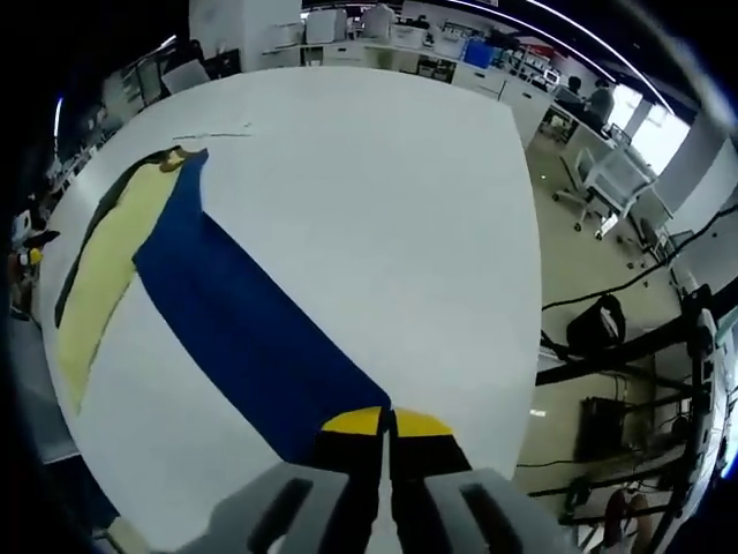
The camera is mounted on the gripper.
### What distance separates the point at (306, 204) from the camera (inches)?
8.9in

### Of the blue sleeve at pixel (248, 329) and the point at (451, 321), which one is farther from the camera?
The point at (451, 321)

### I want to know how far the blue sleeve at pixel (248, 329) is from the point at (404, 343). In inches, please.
4.4in

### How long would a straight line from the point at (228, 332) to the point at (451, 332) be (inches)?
6.5in

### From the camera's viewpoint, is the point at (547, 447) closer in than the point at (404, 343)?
No

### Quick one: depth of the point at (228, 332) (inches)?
5.7in

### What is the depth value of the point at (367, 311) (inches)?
7.2in

